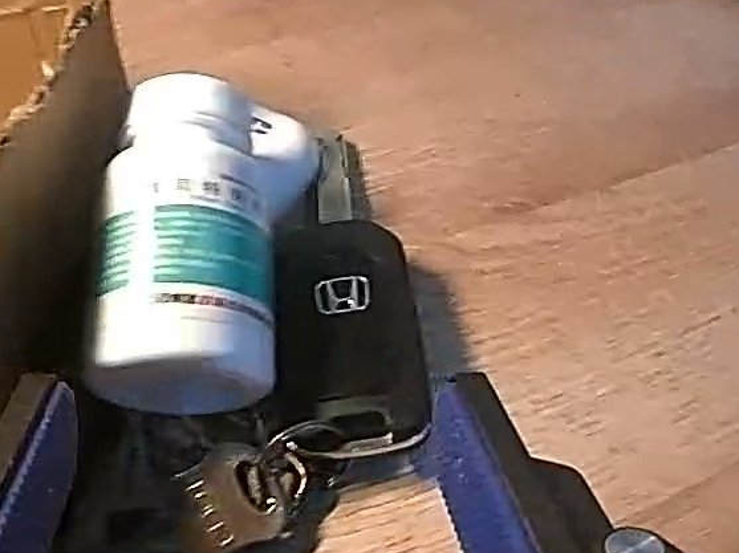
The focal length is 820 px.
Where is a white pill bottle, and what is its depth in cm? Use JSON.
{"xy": [191, 264], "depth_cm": 17.2}
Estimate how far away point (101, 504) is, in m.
0.179
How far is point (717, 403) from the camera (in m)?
0.181
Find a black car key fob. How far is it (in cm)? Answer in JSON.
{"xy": [352, 329], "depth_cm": 19.0}
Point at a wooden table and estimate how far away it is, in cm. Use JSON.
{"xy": [731, 238], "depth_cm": 21.6}
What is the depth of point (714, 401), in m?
0.181
